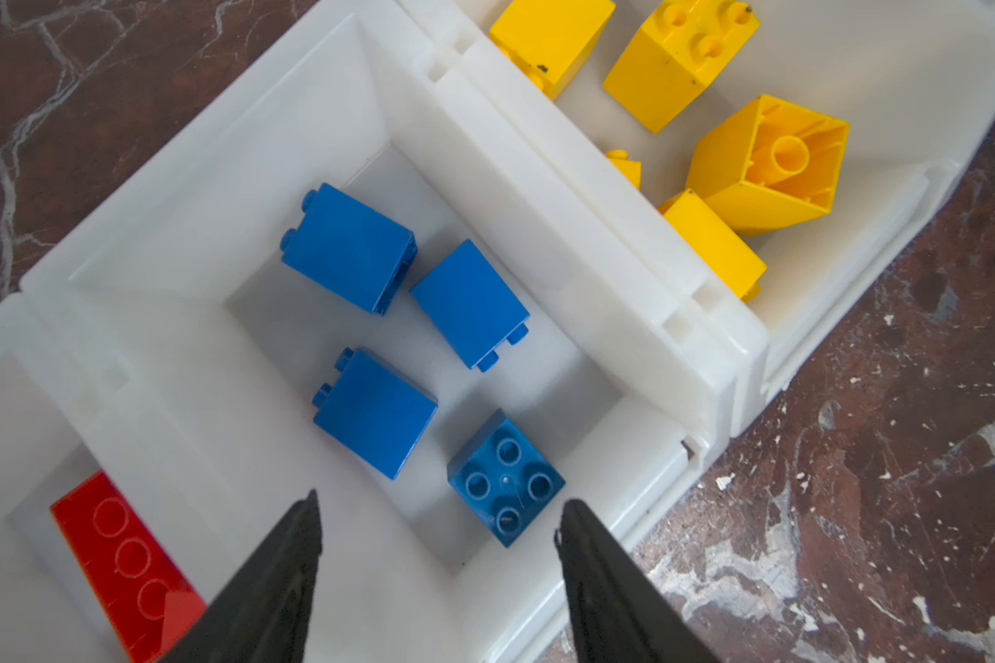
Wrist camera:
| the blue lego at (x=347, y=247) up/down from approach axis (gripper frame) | 3 cm up |
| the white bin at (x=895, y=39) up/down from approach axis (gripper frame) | 9 cm up |
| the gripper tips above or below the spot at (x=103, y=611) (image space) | above |
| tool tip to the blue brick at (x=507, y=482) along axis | 5 cm |
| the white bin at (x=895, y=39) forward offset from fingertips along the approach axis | 9 cm |
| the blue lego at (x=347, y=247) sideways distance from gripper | 3 cm to the left |
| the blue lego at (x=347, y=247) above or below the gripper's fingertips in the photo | above |
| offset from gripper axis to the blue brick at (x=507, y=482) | 3 cm to the right, then 5 cm down |
